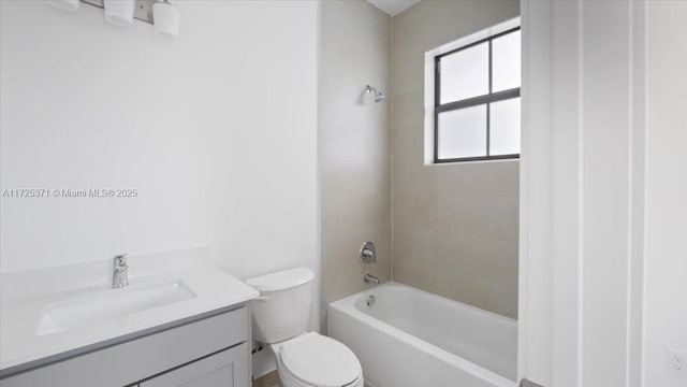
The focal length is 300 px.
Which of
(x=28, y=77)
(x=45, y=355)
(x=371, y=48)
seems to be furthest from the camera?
(x=371, y=48)

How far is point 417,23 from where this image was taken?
237 cm

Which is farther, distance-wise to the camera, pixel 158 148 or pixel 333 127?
pixel 333 127

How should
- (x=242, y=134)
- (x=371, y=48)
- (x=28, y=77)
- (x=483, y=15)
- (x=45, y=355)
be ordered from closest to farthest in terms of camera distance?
(x=45, y=355) < (x=28, y=77) < (x=242, y=134) < (x=483, y=15) < (x=371, y=48)

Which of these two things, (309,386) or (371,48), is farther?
(371,48)

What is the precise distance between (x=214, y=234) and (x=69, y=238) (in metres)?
0.57

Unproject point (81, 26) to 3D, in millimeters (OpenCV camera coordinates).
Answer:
(-1085, -690, 1225)

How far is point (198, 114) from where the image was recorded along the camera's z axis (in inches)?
60.1

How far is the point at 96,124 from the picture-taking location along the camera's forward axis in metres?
1.26

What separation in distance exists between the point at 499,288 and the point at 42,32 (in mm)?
2660

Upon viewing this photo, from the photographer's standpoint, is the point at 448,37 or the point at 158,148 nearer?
the point at 158,148

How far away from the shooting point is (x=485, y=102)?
2158mm

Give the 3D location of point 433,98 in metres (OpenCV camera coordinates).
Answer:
(0.73, -0.77, 2.41)

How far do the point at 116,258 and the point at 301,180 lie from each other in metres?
1.05

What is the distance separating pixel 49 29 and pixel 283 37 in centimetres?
110

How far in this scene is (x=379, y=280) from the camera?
249cm

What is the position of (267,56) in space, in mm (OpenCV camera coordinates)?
(-457, -827, 1790)

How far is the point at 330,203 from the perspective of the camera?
6.93ft

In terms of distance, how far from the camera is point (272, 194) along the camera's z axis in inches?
71.9

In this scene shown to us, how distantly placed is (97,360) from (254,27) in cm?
171

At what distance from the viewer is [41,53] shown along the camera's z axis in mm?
1147

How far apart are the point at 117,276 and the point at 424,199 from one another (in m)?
1.96

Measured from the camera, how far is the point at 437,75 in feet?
7.90
